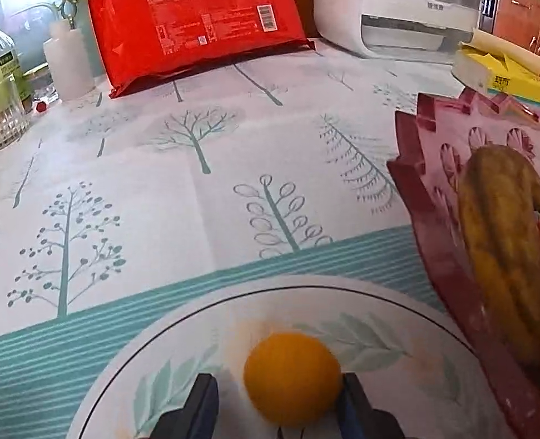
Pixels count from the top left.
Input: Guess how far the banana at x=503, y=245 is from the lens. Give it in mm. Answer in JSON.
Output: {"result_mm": 92}
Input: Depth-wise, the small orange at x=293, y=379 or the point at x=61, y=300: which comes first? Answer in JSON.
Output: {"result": "small orange at x=293, y=379"}
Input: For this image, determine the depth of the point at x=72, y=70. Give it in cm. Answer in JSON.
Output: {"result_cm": 40.4}
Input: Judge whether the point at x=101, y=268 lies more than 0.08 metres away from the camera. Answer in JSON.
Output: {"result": true}
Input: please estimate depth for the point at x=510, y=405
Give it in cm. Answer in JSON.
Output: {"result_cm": 4.6}
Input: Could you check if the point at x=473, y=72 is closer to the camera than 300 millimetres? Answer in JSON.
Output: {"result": false}
